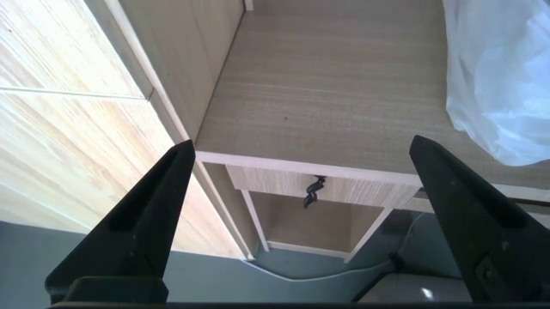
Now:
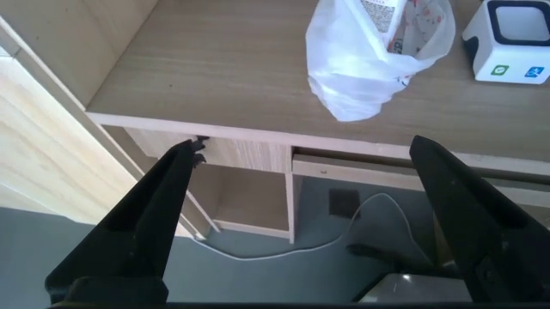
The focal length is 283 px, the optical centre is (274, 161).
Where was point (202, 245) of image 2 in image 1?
[251, 266]
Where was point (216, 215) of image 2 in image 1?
[269, 236]
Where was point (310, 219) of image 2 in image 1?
hidden
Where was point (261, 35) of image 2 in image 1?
[370, 58]
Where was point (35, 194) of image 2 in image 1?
[86, 221]
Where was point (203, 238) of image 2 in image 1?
[252, 258]
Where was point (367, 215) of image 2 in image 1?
[420, 231]
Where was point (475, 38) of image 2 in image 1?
out of view
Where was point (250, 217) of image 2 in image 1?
[305, 238]
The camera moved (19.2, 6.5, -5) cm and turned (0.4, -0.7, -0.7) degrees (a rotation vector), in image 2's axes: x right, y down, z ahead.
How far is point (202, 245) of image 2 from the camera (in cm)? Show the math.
Match in image 1: (251, 266)
Lens distortion: small
Without the rotation = (251, 266) rotated by (-0.4, 0.7, 0.7) degrees = (253, 268)
Parallax in x = 253 − 202 = 51 px
Pixels from centre = 253 − 274 = -21 px
Depth = (focal length × move right − pixels from centre × move ahead) / parallax = (283 × 19.2 − (-21) × (-5)) / 51 = (5433.6 − 105) / 51 = 5328.6 / 51 = 104.5 cm
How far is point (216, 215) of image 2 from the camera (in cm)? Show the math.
Match in image 1: (269, 236)
Lens distortion: small
Without the rotation = (269, 236) rotated by (-0.4, 0.7, 0.7) degrees = (272, 238)
Parallax in x = 272 − 216 = 56 px
Pixels from centre = 272 − 274 = -2 px
Depth = (focal length × move right − pixels from centre × move ahead) / parallax = (283 × 19.2 − (-2) × (-5)) / 56 = (5433.6 − 10) / 56 = 5423.6 / 56 = 96.9 cm
